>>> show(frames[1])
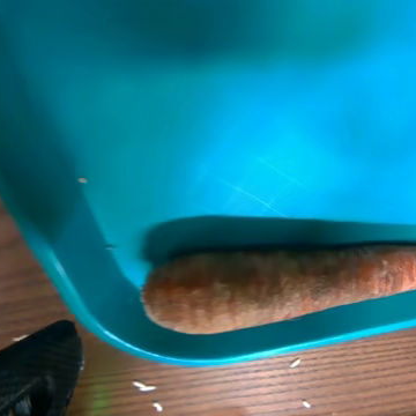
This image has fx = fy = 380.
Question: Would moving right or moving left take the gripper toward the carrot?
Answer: Right.

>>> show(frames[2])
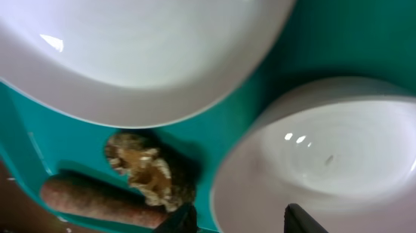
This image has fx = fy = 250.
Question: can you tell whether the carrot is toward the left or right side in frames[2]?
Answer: Left.

